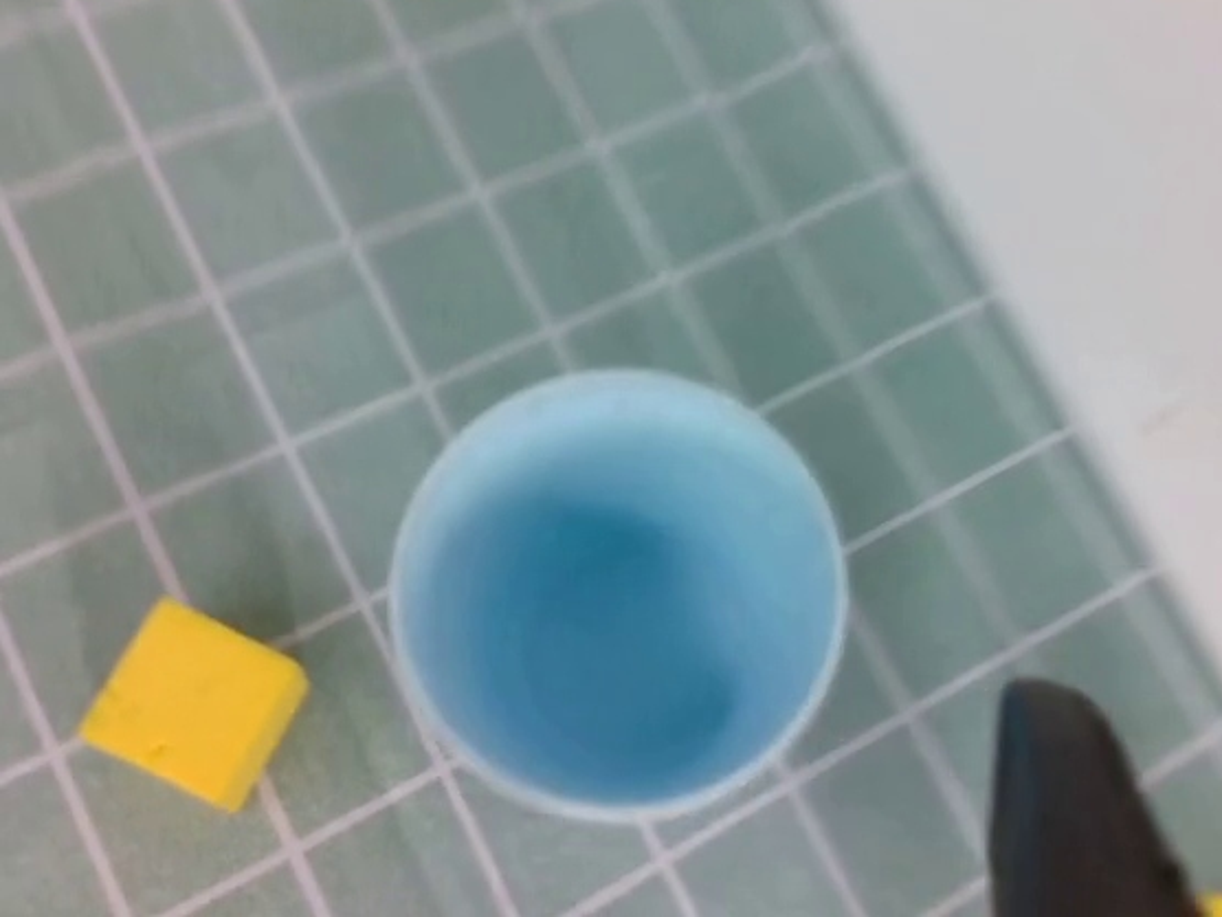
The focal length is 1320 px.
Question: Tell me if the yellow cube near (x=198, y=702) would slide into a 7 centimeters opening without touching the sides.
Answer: yes

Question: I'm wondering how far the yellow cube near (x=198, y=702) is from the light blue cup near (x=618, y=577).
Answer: The distance is about 11.0 centimeters.

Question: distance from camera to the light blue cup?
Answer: It's 36.3 centimeters away.

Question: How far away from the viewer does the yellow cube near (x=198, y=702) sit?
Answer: The camera is 31.7 centimeters from the yellow cube near (x=198, y=702).

